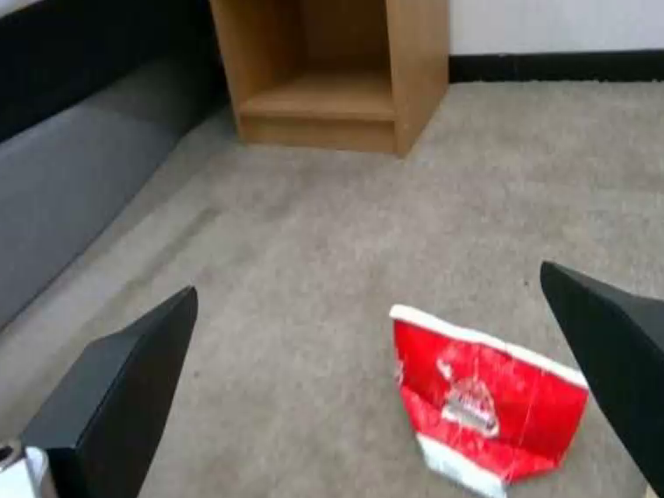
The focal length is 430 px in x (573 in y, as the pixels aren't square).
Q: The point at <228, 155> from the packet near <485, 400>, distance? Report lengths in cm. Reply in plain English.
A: The point at <228, 155> and the packet near <485, 400> are 73.4 centimetres apart.
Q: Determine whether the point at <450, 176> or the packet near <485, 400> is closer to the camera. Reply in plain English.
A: The point at <450, 176> and the packet near <485, 400> differ in depth, and the closer of them is the packet near <485, 400>.
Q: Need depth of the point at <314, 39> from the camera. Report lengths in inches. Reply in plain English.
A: The point at <314, 39> appears at a camera distance of 44.2 inches.
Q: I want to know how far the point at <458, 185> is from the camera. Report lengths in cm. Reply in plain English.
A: The z-distance from the camera to the point at <458, 185> is 69.4 centimetres.
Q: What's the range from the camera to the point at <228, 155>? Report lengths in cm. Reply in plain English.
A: From the lens, the point at <228, 155> is about 94.9 centimetres away.
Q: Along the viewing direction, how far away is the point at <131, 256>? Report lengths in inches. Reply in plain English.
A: Looking through the camera, the point at <131, 256> is about 28.6 inches away.
